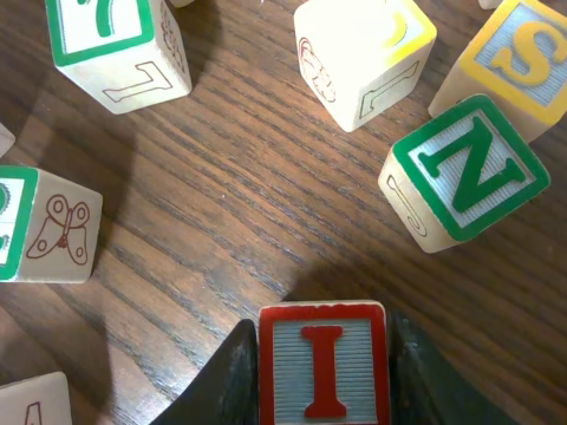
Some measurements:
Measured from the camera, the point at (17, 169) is 4.2 inches away.
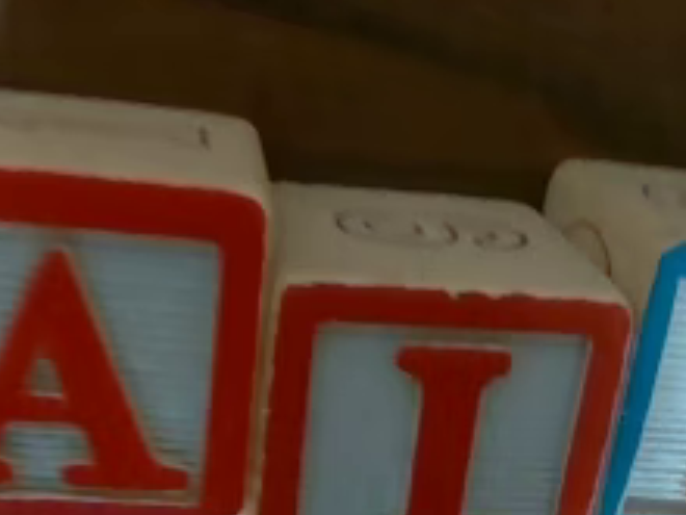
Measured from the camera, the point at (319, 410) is 3.2 inches away.
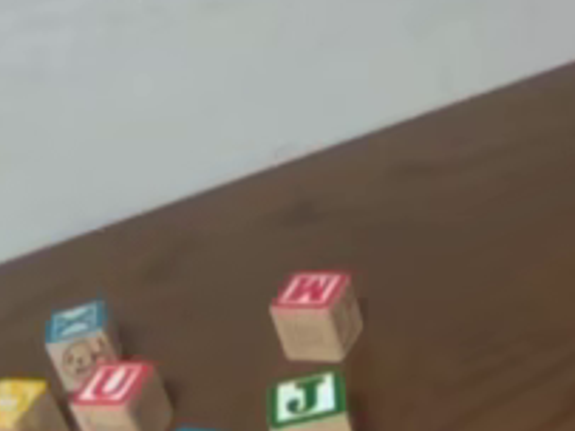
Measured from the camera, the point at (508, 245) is 18.3 inches away.
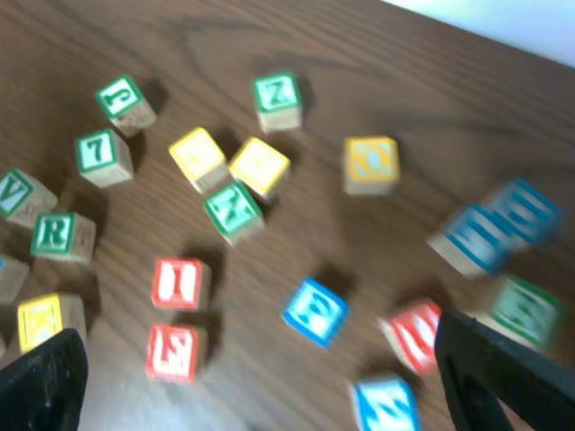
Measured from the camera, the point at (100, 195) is 11.5 inches away.
